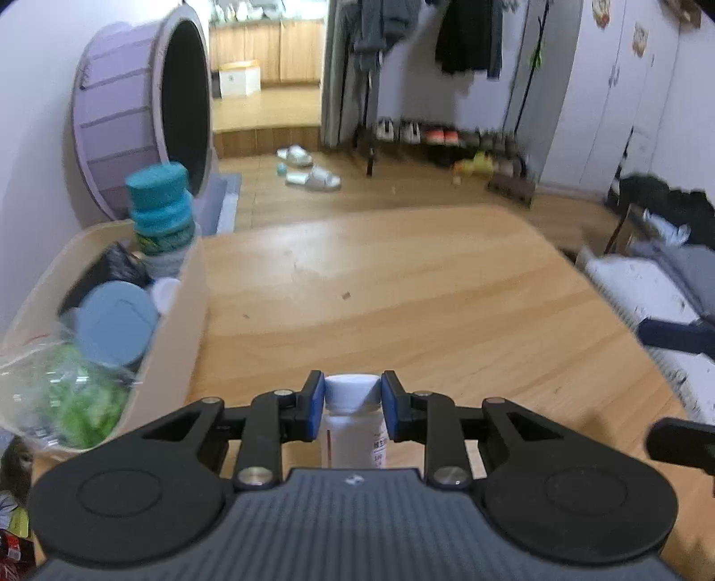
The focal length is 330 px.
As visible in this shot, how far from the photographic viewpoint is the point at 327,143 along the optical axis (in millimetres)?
1767

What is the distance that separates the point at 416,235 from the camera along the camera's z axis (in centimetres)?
36.0

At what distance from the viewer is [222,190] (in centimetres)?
142.6

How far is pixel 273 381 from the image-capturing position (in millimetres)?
221

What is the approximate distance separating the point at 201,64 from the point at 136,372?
1.49 m

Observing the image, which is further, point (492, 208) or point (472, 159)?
point (472, 159)

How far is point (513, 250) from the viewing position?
1.177 feet

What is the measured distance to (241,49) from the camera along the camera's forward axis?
236.4 centimetres

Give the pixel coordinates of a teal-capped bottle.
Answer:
(159,201)

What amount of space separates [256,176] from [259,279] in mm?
1476

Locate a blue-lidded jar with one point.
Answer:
(116, 323)

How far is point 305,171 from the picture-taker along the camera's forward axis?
5.252 feet

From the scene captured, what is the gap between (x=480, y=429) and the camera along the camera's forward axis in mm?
92

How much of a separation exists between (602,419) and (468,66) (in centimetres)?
175.6

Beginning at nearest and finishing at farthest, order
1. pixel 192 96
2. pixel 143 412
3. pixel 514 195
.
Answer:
1. pixel 143 412
2. pixel 192 96
3. pixel 514 195

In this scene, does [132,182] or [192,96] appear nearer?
[132,182]

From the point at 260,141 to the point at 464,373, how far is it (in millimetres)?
1931

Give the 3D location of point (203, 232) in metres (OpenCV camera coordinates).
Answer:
(-0.555, -0.254, 1.131)

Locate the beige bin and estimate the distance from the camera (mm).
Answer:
(177,326), 175 mm

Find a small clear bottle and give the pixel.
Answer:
[352,439]

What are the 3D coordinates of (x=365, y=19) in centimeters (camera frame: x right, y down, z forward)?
(5.9, -127.7, 111.0)
